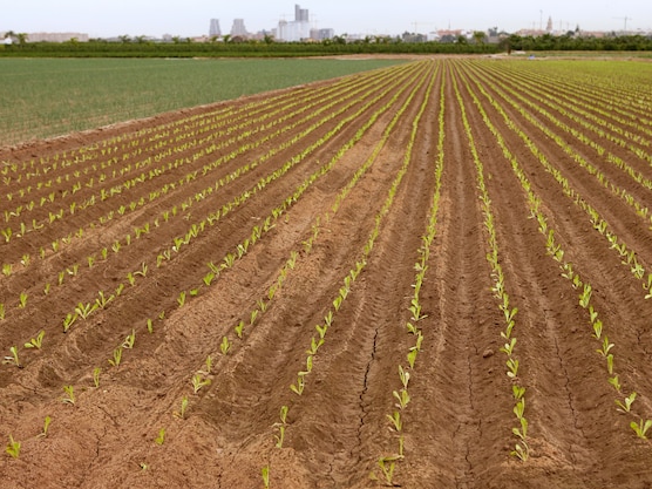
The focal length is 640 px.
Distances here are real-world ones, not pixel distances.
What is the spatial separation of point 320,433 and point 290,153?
507 inches

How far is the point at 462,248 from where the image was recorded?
936cm

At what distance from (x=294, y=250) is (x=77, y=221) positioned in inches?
154

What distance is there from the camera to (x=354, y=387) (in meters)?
5.60

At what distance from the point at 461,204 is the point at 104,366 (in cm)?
766

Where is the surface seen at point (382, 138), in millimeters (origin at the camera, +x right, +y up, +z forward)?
(1723, 3199, 19331)

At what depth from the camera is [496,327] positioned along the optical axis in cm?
655

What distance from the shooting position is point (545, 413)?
5.01 metres

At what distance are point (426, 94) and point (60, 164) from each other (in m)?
22.4

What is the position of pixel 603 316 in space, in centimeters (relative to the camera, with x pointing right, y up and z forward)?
(292, -75, 672)

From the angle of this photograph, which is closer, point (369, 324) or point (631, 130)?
point (369, 324)

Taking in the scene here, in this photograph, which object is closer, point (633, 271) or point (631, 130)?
point (633, 271)

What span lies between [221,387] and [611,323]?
4040 millimetres

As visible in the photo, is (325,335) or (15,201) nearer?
(325,335)

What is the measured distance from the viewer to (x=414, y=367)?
18.9 feet

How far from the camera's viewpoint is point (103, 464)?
449cm

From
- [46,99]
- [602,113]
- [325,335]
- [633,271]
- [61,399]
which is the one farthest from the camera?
[46,99]

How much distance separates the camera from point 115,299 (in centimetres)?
745

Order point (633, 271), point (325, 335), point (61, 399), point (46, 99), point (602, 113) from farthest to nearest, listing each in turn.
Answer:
point (46, 99), point (602, 113), point (633, 271), point (325, 335), point (61, 399)

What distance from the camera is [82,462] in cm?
451

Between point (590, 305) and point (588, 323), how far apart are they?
41 centimetres

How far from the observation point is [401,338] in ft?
21.0

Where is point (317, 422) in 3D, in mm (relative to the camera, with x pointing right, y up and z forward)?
(-68, -1386, 4961)
